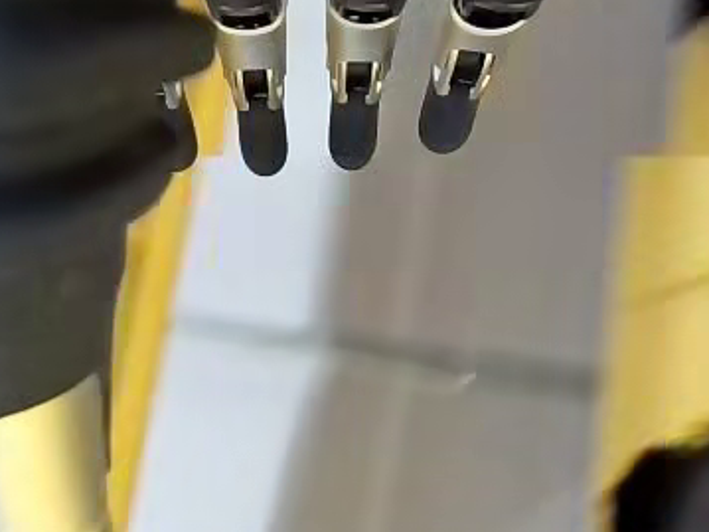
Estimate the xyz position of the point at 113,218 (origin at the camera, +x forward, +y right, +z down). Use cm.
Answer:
(7.2, -2.8, -0.6)

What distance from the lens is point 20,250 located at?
67 millimetres

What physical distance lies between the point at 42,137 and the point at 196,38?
20 mm

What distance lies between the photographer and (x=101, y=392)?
9.8 cm

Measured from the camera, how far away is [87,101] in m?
0.061

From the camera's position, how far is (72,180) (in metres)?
0.066

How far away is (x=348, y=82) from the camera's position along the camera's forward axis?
0.624 feet

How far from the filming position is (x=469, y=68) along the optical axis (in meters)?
0.177

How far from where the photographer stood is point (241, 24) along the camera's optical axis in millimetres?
156

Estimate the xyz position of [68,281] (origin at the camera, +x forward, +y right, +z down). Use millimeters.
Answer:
(75, -35, 2)

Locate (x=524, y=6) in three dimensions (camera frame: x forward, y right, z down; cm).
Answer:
(13.5, 3.6, -5.5)

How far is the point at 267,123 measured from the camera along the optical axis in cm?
19.3

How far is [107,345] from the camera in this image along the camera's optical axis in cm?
9.3

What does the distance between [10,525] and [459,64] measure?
151 millimetres

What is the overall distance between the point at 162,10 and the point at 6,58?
0.057 feet
